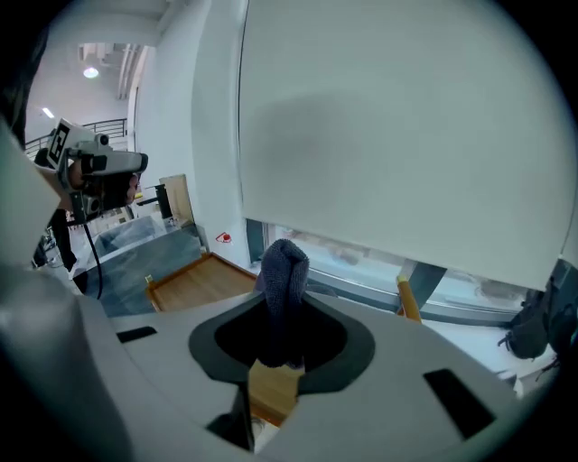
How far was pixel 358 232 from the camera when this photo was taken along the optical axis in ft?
1.403

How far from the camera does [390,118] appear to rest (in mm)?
270

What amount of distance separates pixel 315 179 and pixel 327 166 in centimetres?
5.8

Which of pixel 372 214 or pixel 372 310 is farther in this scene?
pixel 372 214

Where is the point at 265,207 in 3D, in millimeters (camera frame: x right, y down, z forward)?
(-102, -87, 604)

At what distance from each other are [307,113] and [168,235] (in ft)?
2.174

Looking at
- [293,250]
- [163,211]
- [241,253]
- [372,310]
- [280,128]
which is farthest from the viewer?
[241,253]

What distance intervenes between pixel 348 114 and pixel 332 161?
0.161 m

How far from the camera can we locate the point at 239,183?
2.128 ft

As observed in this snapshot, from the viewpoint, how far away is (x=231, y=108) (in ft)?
1.610

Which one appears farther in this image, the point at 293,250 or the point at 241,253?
the point at 241,253

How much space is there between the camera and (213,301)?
1.095 ft

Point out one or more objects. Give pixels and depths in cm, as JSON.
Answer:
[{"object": "cloth", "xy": [284, 281], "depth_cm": 8.7}]

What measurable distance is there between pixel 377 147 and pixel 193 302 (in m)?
0.697

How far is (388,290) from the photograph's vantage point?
0.593 m

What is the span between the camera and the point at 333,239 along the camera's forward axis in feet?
1.583

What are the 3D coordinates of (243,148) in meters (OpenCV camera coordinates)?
(-0.205, -0.361, 0.562)

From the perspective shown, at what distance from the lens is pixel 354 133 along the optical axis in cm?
33.9
